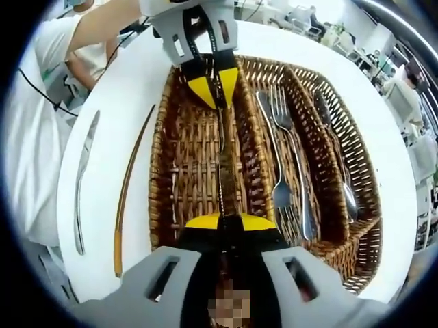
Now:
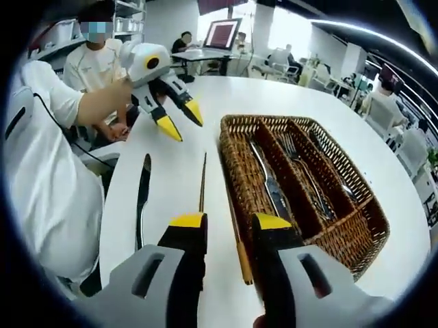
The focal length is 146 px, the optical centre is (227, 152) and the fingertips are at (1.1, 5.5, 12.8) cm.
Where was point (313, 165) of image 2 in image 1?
[308, 143]
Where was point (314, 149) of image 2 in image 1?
[316, 119]
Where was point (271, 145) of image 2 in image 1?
[241, 99]
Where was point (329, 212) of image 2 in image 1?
[309, 226]
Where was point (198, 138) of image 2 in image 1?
[152, 86]
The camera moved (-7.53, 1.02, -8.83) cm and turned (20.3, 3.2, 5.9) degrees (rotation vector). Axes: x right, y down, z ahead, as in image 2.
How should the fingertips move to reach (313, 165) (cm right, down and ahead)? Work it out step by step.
In image 1: (308, 143)
Lens distortion: too large to triangulate
Depth by eye ≈ 24.7 cm
Right of the camera ≈ 16.6 cm
Down from the camera ≈ 2.5 cm
From the fingertips = (right, down, depth) - fingertips = (16.6, 2.5, 24.7) - (1.1, 5.5, 12.8) = (15.5, -3.0, 11.9) cm
Between the fingers? no
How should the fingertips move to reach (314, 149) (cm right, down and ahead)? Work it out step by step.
In image 1: (316, 119)
Lens distortion: too large to triangulate
Depth by eye ≈ 24.5 cm
Right of the camera ≈ 16.8 cm
Down from the camera ≈ -0.6 cm
From the fingertips = (right, down, depth) - fingertips = (16.8, -0.6, 24.5) - (1.1, 5.5, 12.8) = (15.7, -6.1, 11.7) cm
Between the fingers? no
